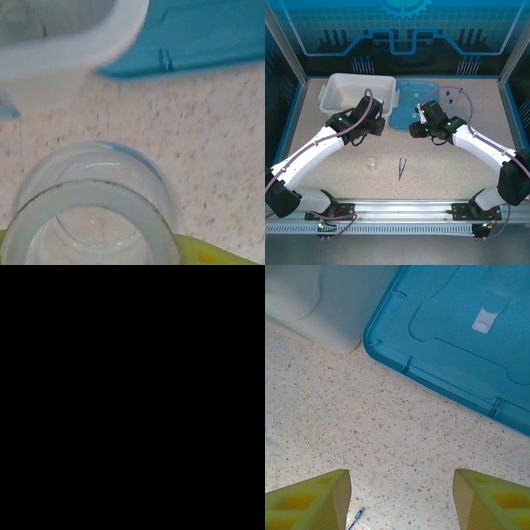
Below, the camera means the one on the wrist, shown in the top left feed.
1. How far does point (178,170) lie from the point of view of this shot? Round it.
Close to 13 inches.
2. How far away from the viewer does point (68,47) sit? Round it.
6 inches from the camera.
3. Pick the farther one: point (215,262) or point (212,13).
The more distant is point (212,13).
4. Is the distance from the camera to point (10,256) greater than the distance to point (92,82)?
No.
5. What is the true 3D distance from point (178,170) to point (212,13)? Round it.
Straight line: 5 inches.
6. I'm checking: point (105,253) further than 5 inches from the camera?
No.
